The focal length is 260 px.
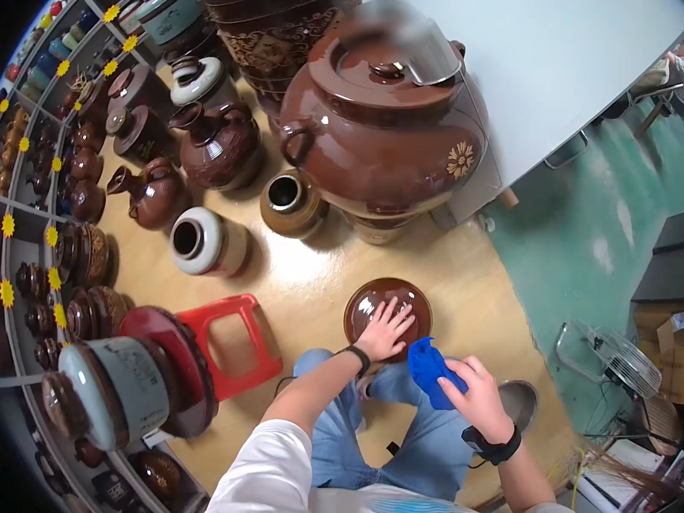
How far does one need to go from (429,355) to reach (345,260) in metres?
0.640

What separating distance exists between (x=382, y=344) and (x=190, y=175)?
850 millimetres

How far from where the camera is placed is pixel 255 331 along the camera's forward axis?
2.873 feet

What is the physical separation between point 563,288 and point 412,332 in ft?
2.632

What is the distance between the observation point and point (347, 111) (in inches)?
13.71

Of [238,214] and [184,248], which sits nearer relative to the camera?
[184,248]

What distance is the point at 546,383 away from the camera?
78.7 cm

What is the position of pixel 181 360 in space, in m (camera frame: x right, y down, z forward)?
(-0.387, 0.247, 0.508)

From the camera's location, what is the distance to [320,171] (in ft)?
1.414

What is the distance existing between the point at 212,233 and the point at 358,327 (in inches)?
20.64

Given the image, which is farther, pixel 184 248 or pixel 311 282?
pixel 311 282

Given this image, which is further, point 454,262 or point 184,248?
point 454,262

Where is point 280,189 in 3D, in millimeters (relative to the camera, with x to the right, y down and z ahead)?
(-171, -181, 694)

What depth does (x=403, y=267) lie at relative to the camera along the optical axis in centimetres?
96.2

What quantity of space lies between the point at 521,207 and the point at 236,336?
1218 millimetres

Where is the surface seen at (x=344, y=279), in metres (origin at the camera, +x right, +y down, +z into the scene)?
(0.007, 0.084, 0.959)

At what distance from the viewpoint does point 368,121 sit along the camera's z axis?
0.354 m

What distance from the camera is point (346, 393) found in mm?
595

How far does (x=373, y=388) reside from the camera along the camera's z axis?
778 mm

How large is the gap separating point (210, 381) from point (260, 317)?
45.5 centimetres

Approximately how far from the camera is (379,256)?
960mm

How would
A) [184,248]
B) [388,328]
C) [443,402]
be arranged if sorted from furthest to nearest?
[184,248] → [388,328] → [443,402]

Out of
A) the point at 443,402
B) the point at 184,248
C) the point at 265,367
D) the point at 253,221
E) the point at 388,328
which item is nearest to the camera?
the point at 443,402
